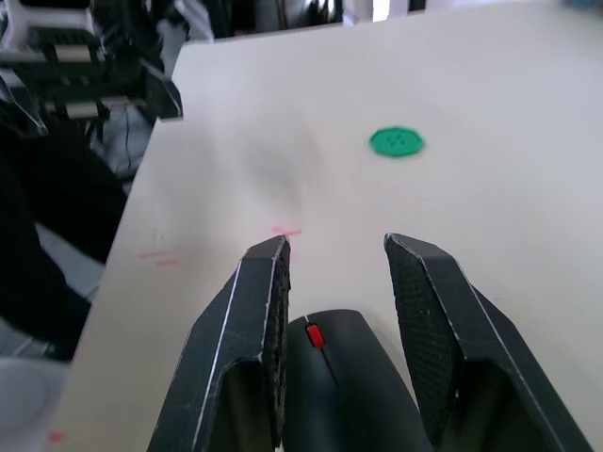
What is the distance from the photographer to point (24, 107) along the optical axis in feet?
0.658

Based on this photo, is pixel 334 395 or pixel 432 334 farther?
pixel 334 395

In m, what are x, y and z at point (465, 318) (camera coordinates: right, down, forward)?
(0.028, 0.016, 0.062)

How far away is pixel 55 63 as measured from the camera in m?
0.208

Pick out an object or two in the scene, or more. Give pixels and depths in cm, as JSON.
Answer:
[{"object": "mouse", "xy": [339, 378], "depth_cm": 14.6}]

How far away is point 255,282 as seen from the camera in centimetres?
6.9

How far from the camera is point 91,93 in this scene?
0.744 feet

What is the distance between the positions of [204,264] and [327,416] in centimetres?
13.1

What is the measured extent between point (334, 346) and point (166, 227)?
163 mm

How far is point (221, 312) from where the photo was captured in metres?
0.064

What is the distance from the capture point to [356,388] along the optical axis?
5.60 inches

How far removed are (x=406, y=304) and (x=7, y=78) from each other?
234 millimetres

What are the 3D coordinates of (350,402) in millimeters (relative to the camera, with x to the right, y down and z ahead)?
(19, 68, 138)

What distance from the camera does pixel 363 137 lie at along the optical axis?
0.318 metres

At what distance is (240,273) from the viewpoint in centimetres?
7.2

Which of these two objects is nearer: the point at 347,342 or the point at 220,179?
the point at 347,342

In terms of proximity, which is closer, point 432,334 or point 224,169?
point 432,334

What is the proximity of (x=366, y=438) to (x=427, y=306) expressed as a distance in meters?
0.083
